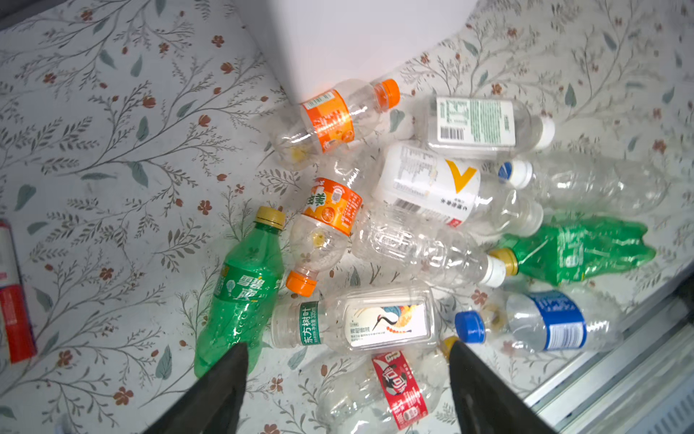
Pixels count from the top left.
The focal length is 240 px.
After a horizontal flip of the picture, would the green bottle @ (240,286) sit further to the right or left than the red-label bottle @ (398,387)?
Right.

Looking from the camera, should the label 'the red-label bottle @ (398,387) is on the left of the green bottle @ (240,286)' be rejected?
Yes.

